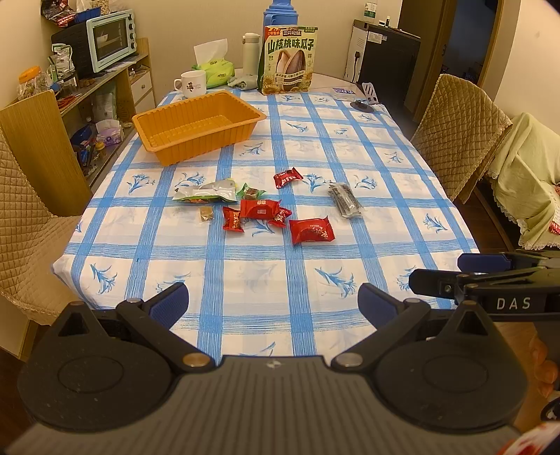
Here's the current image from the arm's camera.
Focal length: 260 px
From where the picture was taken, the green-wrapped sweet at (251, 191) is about 18.0 in away.
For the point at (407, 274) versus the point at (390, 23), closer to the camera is the point at (407, 274).
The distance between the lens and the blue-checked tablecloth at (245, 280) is 14.0 in.
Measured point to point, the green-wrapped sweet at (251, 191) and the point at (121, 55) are 52.2 in apart.
